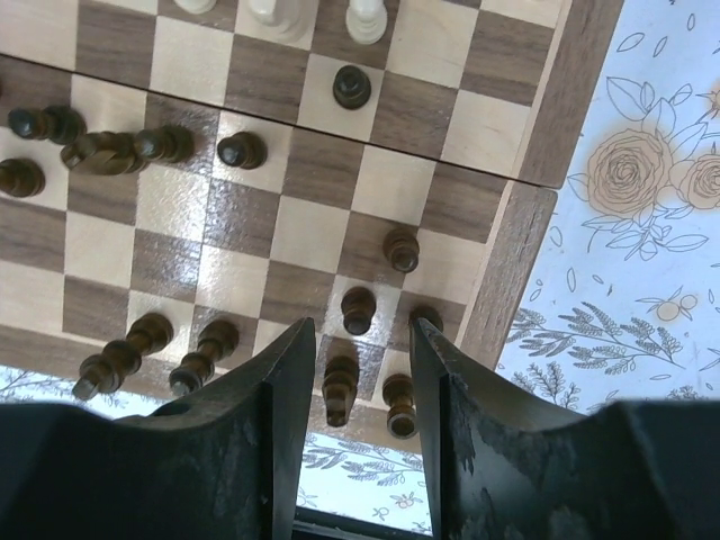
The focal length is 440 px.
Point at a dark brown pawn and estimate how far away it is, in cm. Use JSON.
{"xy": [20, 174], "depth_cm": 17.9}
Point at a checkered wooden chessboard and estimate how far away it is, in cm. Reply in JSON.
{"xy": [484, 83], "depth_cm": 17.6}
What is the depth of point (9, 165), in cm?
17.8
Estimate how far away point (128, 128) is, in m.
0.18
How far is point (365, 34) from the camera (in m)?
0.16
